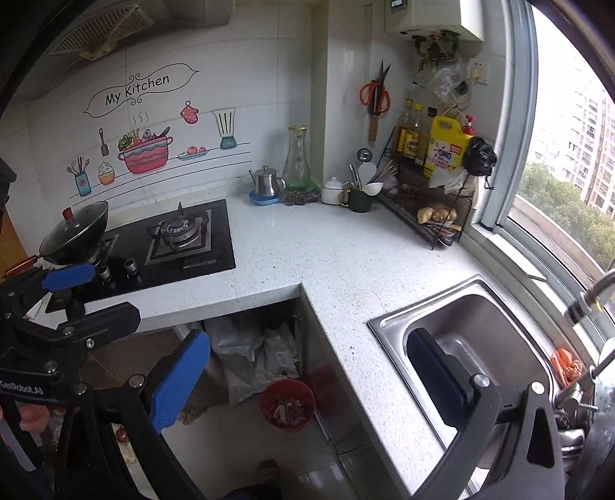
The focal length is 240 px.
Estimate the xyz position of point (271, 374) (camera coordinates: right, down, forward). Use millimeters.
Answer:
(-168, 499, 953)

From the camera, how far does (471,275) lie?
0.56m

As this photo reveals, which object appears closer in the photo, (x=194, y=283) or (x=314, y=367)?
(x=194, y=283)

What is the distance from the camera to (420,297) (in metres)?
0.50

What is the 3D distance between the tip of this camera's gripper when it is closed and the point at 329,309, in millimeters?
351

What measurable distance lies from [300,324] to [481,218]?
0.69 meters

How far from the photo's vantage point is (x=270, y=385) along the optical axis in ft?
2.74

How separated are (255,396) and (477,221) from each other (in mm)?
1200

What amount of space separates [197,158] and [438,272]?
0.90 metres

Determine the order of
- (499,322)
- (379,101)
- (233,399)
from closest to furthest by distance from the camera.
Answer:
(499,322)
(379,101)
(233,399)

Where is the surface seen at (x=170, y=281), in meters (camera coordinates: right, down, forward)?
(-0.346, 0.048, 0.512)

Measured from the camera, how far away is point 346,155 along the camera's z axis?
80.0cm

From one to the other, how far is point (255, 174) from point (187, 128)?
0.32 m

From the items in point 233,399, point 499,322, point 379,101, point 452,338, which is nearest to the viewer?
point 499,322

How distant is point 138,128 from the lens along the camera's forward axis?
0.58 m

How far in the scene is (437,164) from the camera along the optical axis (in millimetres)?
596

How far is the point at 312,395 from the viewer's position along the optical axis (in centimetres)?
79.6

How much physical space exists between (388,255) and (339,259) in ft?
0.46

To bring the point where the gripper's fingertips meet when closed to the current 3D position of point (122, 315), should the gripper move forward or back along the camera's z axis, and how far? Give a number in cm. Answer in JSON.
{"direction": "back", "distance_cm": 3.9}

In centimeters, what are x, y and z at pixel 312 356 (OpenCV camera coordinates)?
(0.9, 27.7, 65.2)

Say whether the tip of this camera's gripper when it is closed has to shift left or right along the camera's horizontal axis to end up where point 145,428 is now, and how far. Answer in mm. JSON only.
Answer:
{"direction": "left", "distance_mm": 52}

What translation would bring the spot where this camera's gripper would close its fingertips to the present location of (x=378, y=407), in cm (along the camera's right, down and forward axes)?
(10.9, 19.5, 18.3)

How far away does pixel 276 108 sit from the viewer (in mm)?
744

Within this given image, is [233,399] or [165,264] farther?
[233,399]

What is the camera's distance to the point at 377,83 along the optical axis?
613 mm

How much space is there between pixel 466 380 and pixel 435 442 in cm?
33.4
